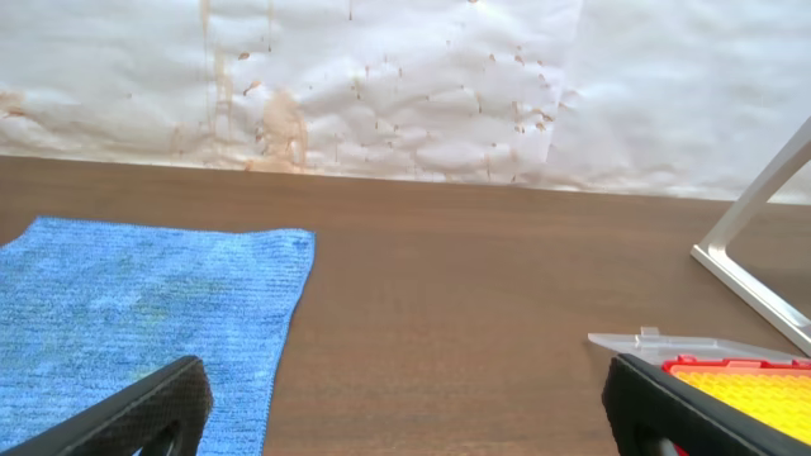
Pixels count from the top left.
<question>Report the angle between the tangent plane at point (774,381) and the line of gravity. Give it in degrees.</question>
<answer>64</answer>
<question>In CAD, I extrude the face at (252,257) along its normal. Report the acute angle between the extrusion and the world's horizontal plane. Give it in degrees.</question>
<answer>88</answer>
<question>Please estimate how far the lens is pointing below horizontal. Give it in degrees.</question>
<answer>30</answer>
